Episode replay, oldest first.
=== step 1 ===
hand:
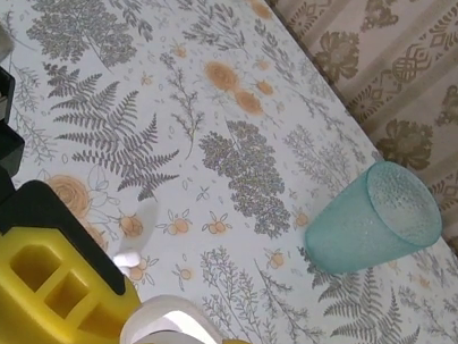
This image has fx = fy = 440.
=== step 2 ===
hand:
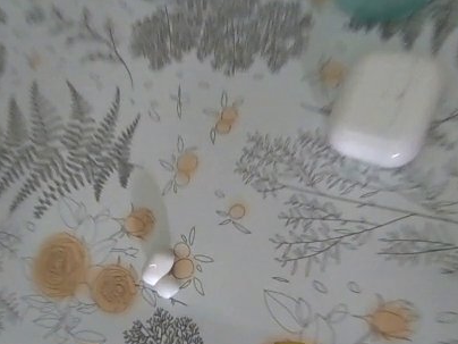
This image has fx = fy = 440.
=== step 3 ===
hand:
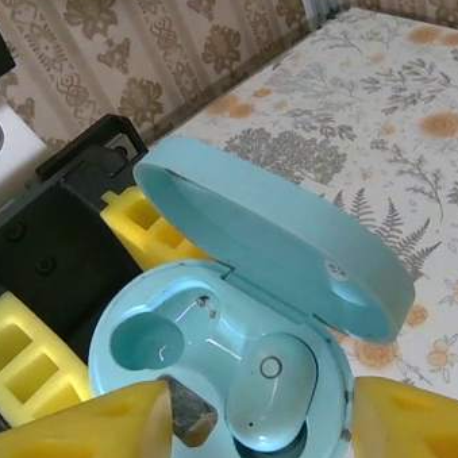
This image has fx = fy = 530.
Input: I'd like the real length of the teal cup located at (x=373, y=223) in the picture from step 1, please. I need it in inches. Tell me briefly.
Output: That's around 4.3 inches.
